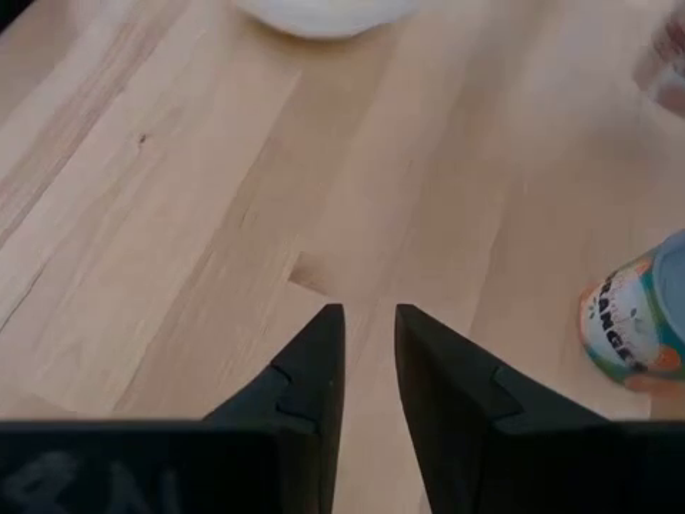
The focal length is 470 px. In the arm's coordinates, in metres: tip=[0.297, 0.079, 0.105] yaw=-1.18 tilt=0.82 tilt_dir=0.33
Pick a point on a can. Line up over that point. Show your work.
Can: at (681, 316)
Going straight down, the gripper lands at: (336, 410)
Gap right in the picture: about 0.139 m
Gap up in the picture: about 0.031 m
Picture right, in the arm's axes = (cos(yaw), sin(yaw)) = (cos(-1.18), sin(-1.18)) = (0.381, -0.925)
Picture up, in the arm's axes = (-sin(yaw), cos(yaw)) = (0.925, 0.381)
Move = gap right * picture right + gap up * picture up = 0.139 * (0.381, -0.925) + 0.031 * (0.925, 0.381) = (0.082, -0.117) m
New position = tip + move = (0.297, 0.079) + (0.082, -0.117) = (0.379, -0.038) m
Distance to move = sqrt(0.082^2 + (-0.117)^2) = 0.143 m
Already lined up (within 0.02 m)? 0.143 >= 0.02, so no
